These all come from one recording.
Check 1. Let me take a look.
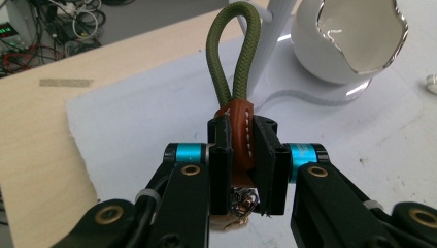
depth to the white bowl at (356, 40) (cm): 31.7
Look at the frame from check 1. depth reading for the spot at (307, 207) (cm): 6.5
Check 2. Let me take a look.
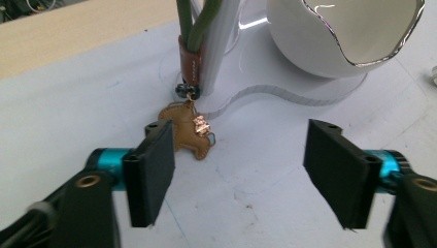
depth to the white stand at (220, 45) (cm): 14.8
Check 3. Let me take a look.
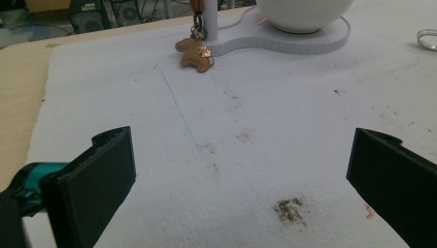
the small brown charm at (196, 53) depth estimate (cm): 28.3
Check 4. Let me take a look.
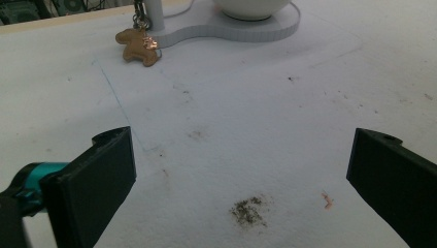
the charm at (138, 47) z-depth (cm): 25.1
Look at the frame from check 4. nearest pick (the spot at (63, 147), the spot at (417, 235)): spot at (417, 235)
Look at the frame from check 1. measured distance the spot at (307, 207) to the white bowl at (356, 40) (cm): 33.7
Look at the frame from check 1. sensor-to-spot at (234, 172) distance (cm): 9.3
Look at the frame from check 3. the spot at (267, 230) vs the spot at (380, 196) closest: spot at (380, 196)
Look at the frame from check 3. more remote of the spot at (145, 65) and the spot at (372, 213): spot at (145, 65)
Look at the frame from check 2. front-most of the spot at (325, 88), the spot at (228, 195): spot at (228, 195)
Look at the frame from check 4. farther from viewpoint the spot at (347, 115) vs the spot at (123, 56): spot at (123, 56)
